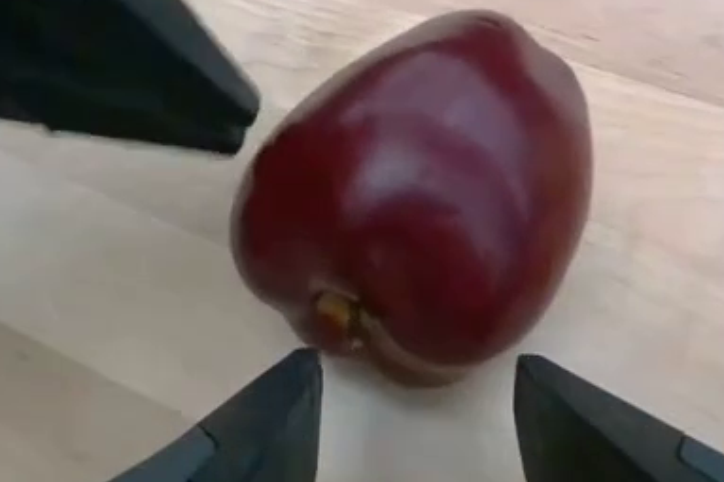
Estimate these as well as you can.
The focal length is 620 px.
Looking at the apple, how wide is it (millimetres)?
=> Around 85 millimeters.
